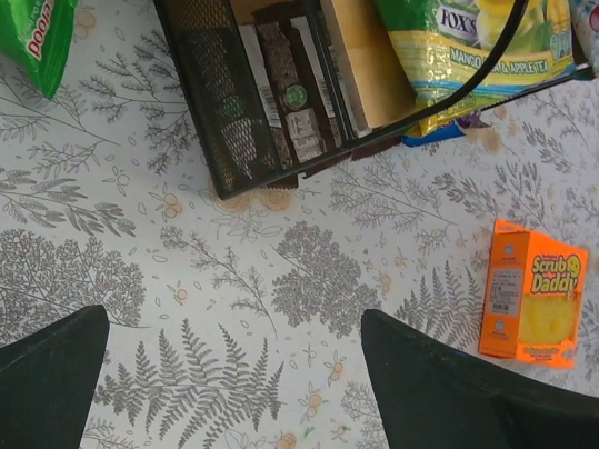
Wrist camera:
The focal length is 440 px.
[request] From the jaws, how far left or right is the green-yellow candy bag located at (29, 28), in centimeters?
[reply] 11.6 left
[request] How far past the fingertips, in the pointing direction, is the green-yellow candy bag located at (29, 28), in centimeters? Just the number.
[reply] 17.4
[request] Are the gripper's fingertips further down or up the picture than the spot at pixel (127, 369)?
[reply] up
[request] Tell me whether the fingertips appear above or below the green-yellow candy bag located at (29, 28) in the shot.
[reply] below
